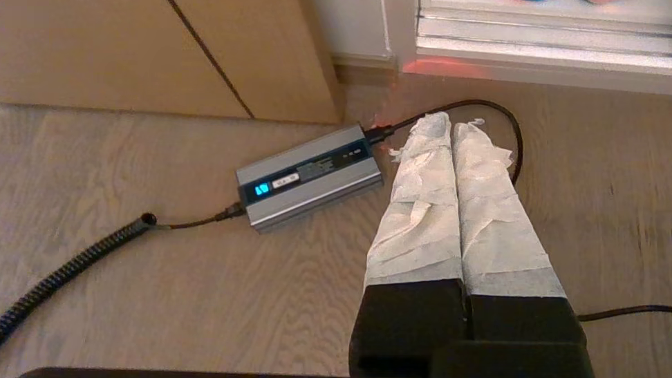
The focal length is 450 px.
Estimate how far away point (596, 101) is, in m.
0.826
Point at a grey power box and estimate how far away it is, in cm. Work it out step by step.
Location: (324, 171)
Edge pixels: (243, 203), (371, 153)
Span in pixels = √((371 - 243)² + (203 - 153)²) = 137 px
Actual span ≈ 21.6 cm
Depth = focal length × actual span / span in pixels = 450 × 21.6 / 137 = 70.9 cm
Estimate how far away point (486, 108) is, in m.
0.825
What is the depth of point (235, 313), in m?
0.690
